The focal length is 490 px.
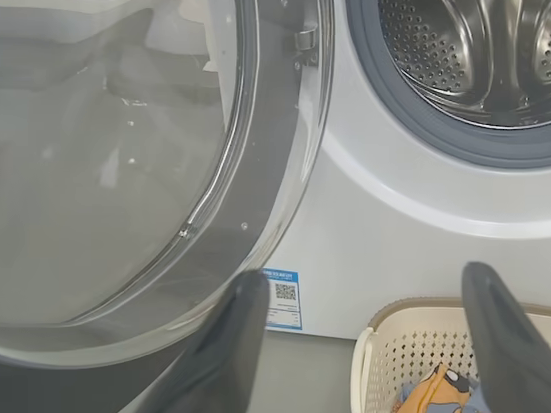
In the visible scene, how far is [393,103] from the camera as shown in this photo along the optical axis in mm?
455

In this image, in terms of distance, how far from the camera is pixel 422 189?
0.501 meters

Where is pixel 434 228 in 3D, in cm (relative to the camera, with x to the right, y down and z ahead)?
(16.6, 2.5, 50.6)

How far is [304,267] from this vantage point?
0.584 metres

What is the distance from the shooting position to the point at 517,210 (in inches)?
19.11

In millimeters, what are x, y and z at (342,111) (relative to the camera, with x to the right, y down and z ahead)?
(63, -90, 471)

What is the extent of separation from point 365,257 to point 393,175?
105mm

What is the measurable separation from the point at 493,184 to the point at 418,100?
12.2cm

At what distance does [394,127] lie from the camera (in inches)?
18.53

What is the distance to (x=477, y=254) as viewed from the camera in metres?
0.507

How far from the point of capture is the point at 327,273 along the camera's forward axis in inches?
22.88

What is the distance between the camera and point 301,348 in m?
0.661

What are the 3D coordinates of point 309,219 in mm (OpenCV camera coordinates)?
(37, 15, 539)

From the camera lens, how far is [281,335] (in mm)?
682
